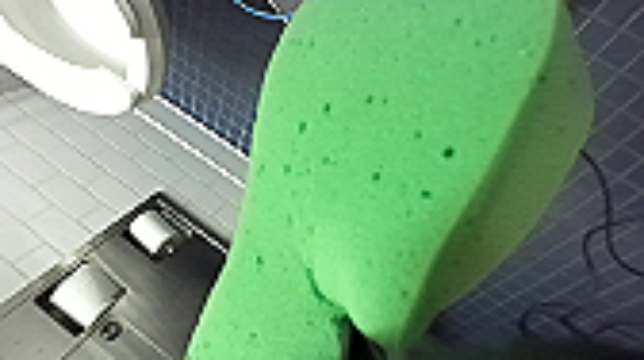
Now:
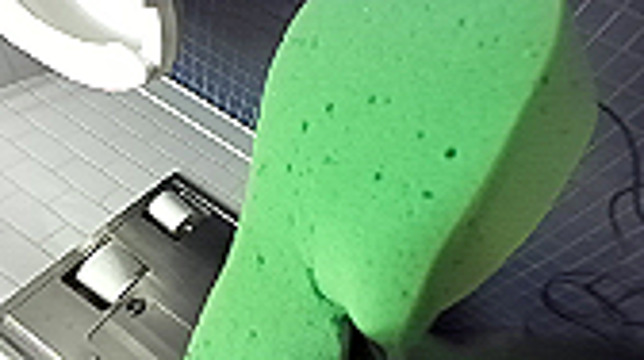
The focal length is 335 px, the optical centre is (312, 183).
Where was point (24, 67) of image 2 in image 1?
[8, 80]
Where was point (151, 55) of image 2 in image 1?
[136, 82]
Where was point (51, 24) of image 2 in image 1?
[43, 47]
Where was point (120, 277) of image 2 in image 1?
[96, 300]
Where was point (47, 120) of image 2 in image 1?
[32, 134]
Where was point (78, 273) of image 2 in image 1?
[52, 296]
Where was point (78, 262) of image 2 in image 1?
[54, 283]
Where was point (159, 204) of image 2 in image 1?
[140, 224]
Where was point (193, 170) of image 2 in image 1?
[177, 189]
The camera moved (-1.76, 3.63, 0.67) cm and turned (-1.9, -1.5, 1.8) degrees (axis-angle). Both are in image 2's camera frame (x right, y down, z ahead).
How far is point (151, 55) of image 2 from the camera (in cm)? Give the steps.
Match in image 1: (136, 82)
Lens distortion: small
With the camera's turn undone = (136, 82) rotated by (1.9, 1.5, -1.8) degrees = (142, 77)
Shift in y = 77 - 55 = 22 px
Pixels from centre = 77 - 183 = -106 px
Depth = (focal length * move down - pixels from centre * move ahead) / shift = (335 * 3.63 - (-106) * 0.67) / 22 = (1216.05 - (-71.02)) / 22 = 1287.07 / 22 = 58.5 cm
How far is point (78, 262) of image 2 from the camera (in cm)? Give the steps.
Match in image 1: (54, 283)
Lens distortion: small
With the camera's turn undone = (54, 283) rotated by (1.9, 1.5, -1.8) degrees = (73, 277)
Shift in y = 277 - 262 = 15 px
Pixels from centre = 277 - 183 = 94 px
Depth = (focal length * move down - pixels from centre * move ahead) / shift = (335 * 3.63 - 94 * 0.67) / 15 = (1216.05 - 62.98) / 15 = 1153.07 / 15 = 76.9 cm
